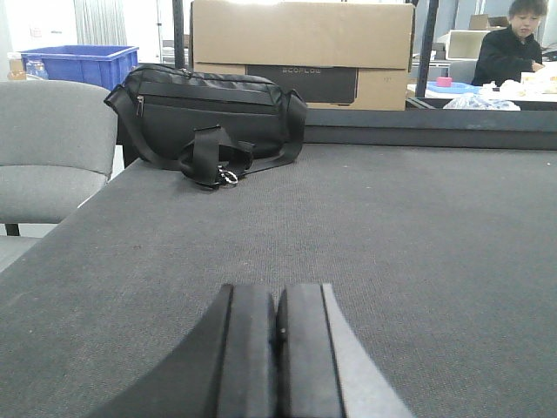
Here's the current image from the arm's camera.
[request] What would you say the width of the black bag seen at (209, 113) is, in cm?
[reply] That'd be about 32.5 cm.
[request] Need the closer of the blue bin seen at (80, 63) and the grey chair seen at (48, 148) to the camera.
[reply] Pretty sure it's the grey chair.
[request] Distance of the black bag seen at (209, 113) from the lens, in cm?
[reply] The black bag seen at (209, 113) sits about 76.0 cm away.
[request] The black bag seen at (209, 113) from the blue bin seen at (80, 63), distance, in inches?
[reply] I'd say 32.5 in.
